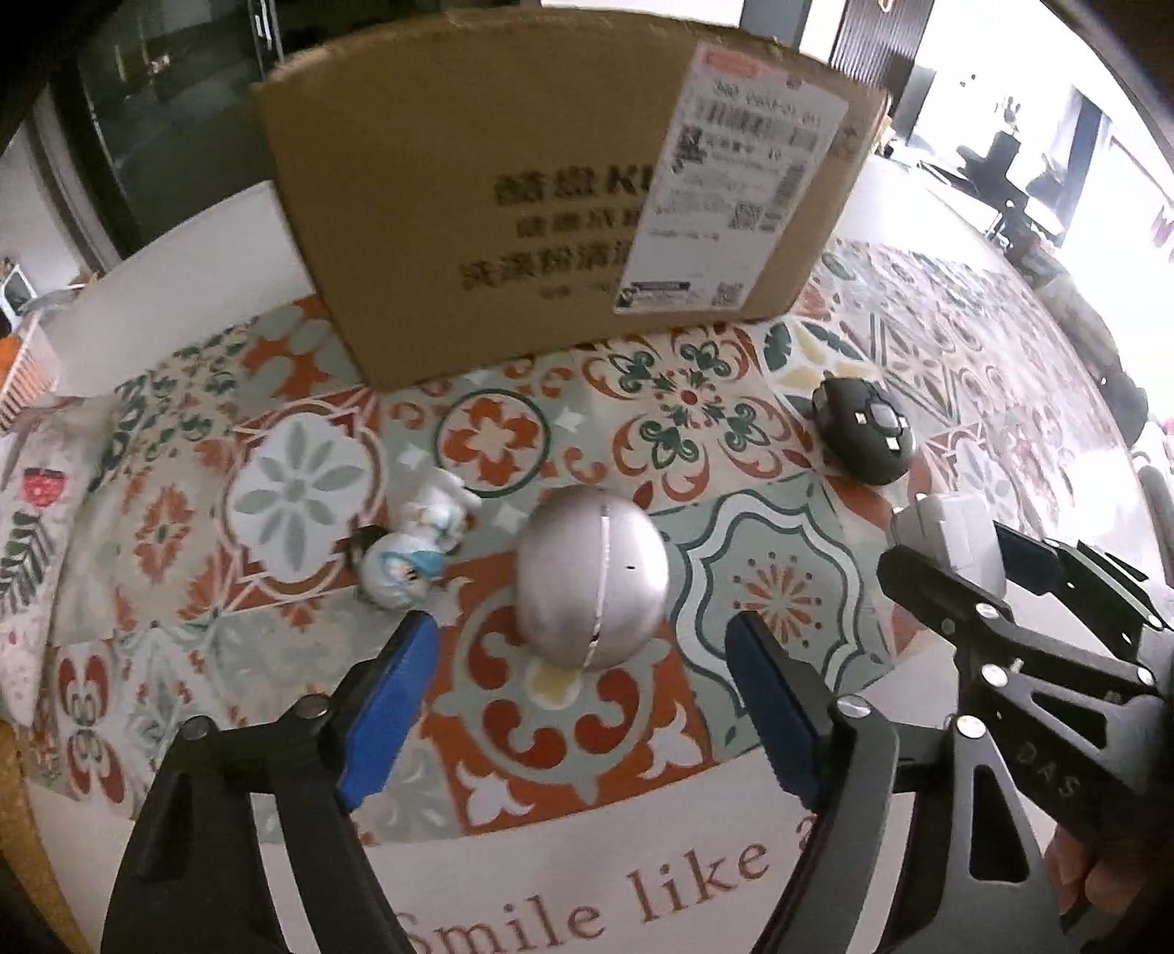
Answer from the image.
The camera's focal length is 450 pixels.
> Of two statements, 'the round black remote is left of the centre' and 'the round black remote is right of the centre', which is false, the second or the first?
the first
> Compared with panning right, does panning the camera left carry more or less chance of the round black remote blocking the middle of the view?
less
